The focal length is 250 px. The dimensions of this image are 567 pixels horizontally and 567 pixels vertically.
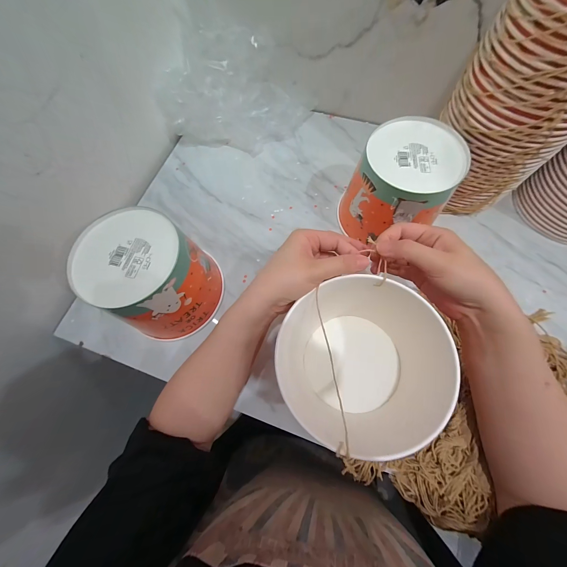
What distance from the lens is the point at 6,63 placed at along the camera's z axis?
0.275 metres

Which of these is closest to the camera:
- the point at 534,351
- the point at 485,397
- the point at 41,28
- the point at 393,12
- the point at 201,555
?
the point at 201,555

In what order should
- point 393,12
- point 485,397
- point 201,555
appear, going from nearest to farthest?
point 201,555, point 485,397, point 393,12

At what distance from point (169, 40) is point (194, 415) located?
610mm

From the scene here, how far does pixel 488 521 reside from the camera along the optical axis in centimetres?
28.2

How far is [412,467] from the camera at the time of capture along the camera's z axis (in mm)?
314

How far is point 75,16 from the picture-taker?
1.083 ft

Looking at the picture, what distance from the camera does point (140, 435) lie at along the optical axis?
0.295m

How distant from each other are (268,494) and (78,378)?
46.8 centimetres

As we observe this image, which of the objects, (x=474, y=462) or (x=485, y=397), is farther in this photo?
(x=474, y=462)

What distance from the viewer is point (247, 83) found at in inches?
18.17

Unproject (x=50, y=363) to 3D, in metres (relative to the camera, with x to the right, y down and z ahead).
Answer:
(-0.410, 0.141, 0.440)

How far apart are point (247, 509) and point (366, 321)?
0.258m

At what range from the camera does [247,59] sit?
0.440 metres

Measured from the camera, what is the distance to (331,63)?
462mm

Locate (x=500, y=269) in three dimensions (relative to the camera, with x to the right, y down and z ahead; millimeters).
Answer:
(355, -23, 410)

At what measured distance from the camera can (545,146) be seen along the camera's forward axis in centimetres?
31.0

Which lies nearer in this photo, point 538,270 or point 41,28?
point 41,28

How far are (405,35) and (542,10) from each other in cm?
22.0

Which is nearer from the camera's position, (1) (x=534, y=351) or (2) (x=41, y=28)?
(1) (x=534, y=351)

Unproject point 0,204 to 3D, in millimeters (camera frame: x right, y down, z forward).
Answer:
(-344, -97, 305)

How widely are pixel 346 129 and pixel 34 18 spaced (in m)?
0.484

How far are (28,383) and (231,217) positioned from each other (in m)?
0.439
